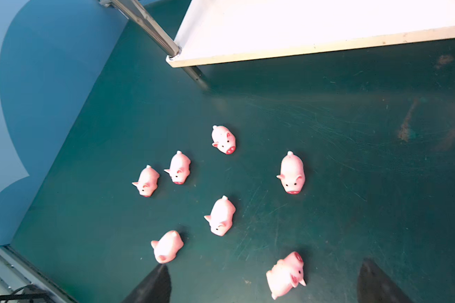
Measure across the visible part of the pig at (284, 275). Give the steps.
Actual span ≈ 4.1 cm
Endpoints: (268, 283), (302, 267)
Span in pixels = √((302 - 268)² + (283 - 267)²) = 38 px
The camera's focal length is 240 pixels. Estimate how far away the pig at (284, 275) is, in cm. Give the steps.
Depth = focal length × actual span / span in pixels = 240 × 4.1 / 38 = 25.9 cm
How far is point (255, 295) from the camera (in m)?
0.287
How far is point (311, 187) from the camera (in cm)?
30.8
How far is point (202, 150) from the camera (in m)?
0.417
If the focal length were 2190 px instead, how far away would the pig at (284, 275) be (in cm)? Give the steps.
Depth = focal length × actual span / span in pixels = 2190 × 4.1 / 38 = 236.3 cm
